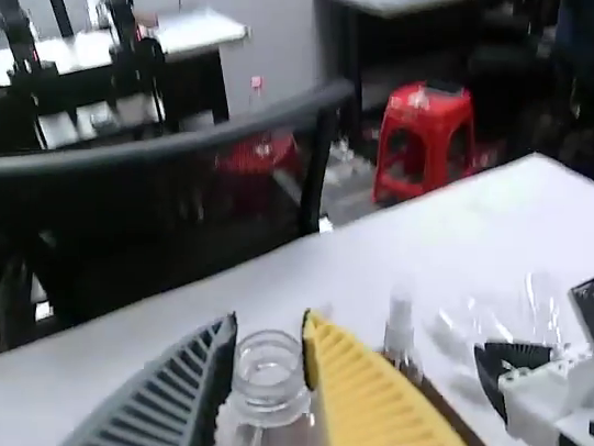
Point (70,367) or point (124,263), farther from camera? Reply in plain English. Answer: point (124,263)
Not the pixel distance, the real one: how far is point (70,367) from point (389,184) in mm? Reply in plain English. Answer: Around 1561 millimeters, point to point.
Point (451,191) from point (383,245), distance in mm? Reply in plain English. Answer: They're about 150 millimeters apart.
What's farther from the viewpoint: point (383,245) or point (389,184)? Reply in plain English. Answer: My answer is point (389,184).
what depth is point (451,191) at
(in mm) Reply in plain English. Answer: The camera is 702 millimeters from point (451,191).
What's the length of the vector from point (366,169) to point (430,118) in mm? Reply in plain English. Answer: Just about 424 millimeters.
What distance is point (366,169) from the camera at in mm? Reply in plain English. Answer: 2129 millimeters, roughly.
